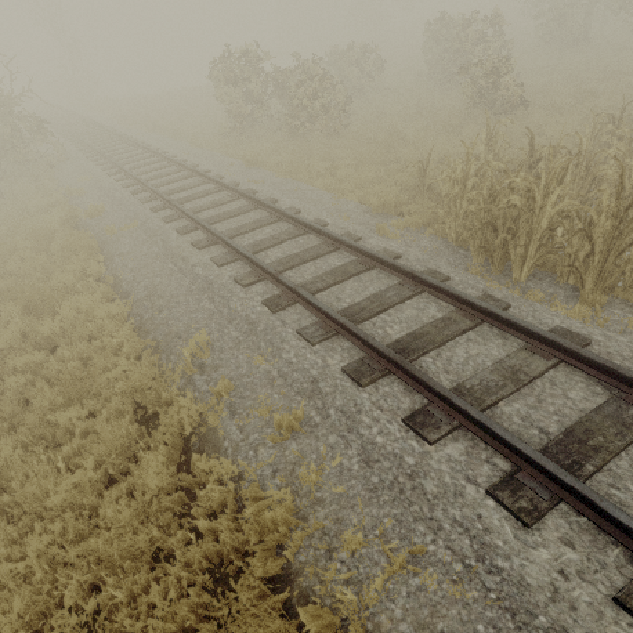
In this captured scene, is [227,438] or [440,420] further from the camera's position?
[227,438]

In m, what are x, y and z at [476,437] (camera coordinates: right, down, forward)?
(1.54, 1.19, 4.47)

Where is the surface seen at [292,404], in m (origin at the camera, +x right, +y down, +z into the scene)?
(-0.31, 1.05, 5.24)

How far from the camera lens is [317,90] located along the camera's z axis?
16975 millimetres

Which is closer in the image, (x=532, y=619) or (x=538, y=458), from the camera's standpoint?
(x=532, y=619)

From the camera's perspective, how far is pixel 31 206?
1354 centimetres

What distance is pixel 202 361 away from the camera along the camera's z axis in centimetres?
609

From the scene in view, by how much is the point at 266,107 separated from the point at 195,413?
15.5 meters

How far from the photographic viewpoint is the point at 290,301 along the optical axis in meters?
6.75

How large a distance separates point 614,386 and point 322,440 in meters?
3.01

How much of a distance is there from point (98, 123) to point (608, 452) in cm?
2870

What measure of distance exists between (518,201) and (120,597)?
21.9 feet

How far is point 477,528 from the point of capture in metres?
3.73

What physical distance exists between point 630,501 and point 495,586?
1372mm

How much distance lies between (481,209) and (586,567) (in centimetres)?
492

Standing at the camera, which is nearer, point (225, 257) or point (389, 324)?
point (389, 324)

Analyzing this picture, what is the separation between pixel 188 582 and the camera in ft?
12.6

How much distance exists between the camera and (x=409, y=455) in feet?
14.3

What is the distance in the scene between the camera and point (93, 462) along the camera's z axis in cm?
475

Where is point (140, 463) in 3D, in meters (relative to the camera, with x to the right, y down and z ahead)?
(-2.18, 1.81, 5.18)

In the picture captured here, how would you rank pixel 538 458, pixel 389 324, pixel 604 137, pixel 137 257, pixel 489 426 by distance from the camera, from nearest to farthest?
pixel 538 458 < pixel 489 426 < pixel 389 324 < pixel 137 257 < pixel 604 137

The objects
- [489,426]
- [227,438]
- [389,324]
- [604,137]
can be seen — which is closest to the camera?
[489,426]
